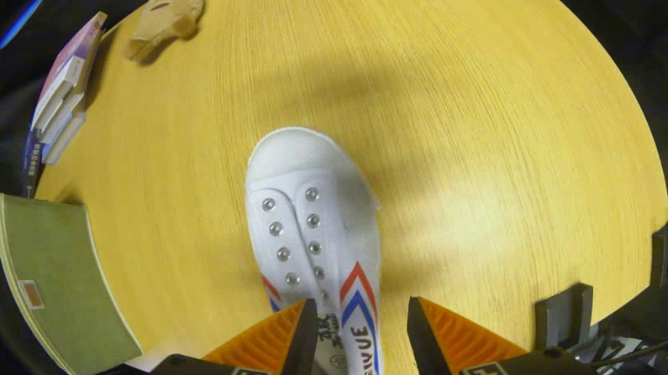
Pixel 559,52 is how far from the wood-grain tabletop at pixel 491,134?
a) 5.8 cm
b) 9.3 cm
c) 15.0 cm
c
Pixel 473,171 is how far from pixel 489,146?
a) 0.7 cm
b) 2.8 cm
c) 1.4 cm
b
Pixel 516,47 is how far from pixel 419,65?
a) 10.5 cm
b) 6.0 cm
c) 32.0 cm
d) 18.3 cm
a
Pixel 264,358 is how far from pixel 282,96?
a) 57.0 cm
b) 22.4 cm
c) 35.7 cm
b
